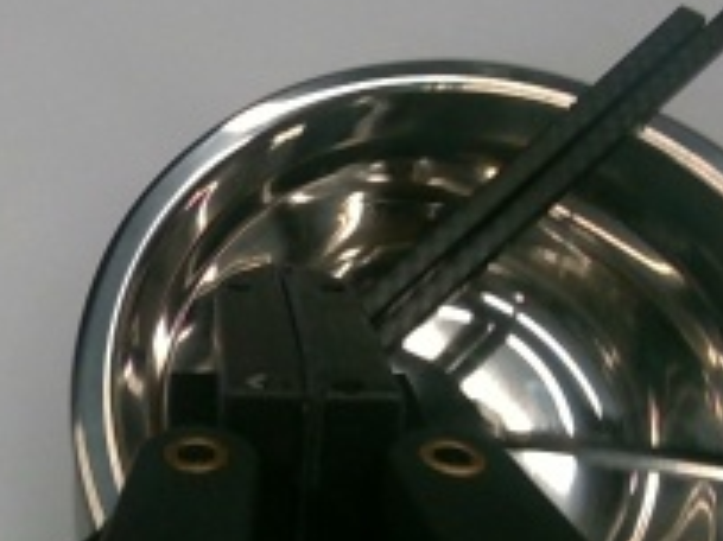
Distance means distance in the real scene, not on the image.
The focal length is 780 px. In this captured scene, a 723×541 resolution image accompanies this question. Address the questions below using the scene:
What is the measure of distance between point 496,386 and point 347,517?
11.0 centimetres

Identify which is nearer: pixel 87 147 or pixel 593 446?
pixel 593 446

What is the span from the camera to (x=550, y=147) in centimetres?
16.5

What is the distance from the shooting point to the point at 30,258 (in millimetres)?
197

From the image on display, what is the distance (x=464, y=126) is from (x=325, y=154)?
0.030 metres

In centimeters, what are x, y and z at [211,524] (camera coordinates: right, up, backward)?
(-1.2, -2.0, -6.0)

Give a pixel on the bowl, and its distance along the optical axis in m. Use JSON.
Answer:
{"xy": [162, 254], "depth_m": 0.148}

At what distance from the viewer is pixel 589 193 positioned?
0.580 feet

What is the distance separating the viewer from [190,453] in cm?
7.0

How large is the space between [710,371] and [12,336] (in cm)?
15.6

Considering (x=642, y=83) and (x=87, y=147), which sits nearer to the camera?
(x=642, y=83)

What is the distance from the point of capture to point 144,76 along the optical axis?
231mm

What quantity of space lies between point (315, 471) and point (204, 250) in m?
0.091

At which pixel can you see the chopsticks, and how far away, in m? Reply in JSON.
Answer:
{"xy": [536, 179], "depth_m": 0.164}

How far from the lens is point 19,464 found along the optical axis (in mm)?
171

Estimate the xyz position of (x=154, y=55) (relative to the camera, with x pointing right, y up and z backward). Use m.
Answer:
(-0.065, 0.068, -0.236)

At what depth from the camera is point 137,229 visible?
146 mm

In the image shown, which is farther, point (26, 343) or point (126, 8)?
point (126, 8)

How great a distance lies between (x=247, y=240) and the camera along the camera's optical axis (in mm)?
168
